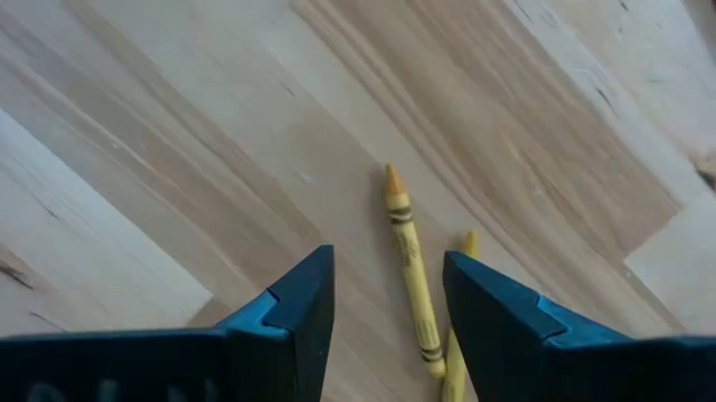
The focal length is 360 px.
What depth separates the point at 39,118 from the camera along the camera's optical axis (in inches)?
5.52

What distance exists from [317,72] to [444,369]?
134 mm

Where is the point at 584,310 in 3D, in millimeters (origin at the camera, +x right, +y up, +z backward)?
(95, -48, -156)

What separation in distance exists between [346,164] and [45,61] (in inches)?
4.77

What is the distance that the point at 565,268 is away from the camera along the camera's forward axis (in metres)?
0.153

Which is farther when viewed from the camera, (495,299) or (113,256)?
(113,256)

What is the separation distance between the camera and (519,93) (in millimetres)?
141

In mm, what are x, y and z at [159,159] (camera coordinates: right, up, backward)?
(-82, 17, -143)

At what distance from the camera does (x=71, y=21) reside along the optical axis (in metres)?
0.135

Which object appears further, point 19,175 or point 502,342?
point 19,175

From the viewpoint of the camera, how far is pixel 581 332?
2.43 inches

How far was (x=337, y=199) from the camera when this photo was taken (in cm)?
14.7

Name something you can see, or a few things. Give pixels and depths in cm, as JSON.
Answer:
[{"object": "yellow crayon", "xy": [410, 278], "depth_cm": 14.7}]

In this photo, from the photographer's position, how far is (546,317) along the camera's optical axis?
0.219 feet

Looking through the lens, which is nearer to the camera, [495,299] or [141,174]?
[495,299]

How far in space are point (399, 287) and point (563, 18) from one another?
0.406ft

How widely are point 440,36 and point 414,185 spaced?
58 mm

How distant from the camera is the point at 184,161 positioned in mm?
144
